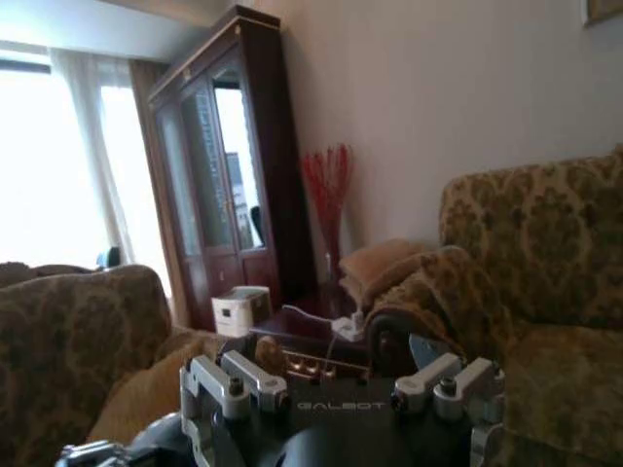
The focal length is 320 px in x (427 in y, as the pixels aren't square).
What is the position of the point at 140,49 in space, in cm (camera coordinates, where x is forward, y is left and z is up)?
(295.8, 164.5, 133.1)

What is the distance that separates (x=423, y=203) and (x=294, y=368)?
1.118 m

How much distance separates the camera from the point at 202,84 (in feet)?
8.600

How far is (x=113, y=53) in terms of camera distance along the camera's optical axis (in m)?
2.956

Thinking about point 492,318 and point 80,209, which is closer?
point 492,318

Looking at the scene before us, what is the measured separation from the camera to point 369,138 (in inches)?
87.40

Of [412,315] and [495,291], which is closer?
[412,315]

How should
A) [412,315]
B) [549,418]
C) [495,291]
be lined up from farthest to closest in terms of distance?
[495,291]
[412,315]
[549,418]

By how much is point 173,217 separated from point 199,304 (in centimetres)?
74.3

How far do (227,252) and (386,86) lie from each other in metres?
1.668

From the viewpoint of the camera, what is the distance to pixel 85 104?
292.0 cm

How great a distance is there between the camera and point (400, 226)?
215.9cm

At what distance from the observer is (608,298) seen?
4.069 ft

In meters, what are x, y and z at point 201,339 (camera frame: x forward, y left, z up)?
(1.233, 0.443, -0.298)

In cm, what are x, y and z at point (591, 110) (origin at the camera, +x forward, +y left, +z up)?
(147.1, -129.1, 44.5)

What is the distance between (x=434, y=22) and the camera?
184.6 centimetres

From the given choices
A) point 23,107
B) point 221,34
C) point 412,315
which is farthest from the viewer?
point 23,107

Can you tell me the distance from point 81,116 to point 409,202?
2.972 meters

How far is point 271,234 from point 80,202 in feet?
6.460

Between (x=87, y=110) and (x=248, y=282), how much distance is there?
1.984 metres

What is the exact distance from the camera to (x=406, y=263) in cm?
170.5

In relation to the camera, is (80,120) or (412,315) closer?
(412,315)

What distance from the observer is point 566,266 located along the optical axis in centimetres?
132.5
